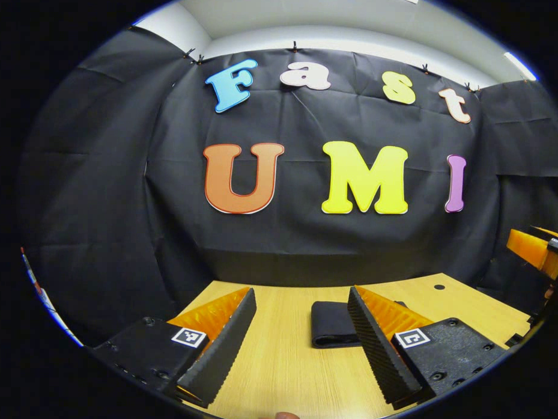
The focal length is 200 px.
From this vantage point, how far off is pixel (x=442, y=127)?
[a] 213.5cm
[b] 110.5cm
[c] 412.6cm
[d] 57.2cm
[d] 57.2cm

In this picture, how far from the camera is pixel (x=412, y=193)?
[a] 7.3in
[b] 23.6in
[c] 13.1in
[b] 23.6in

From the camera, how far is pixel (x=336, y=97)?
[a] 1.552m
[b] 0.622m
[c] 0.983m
[b] 0.622m

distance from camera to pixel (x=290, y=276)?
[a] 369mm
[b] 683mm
[b] 683mm

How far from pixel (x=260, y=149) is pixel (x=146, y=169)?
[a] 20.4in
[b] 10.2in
[a] 20.4in

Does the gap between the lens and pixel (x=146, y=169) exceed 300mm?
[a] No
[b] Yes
[b] Yes

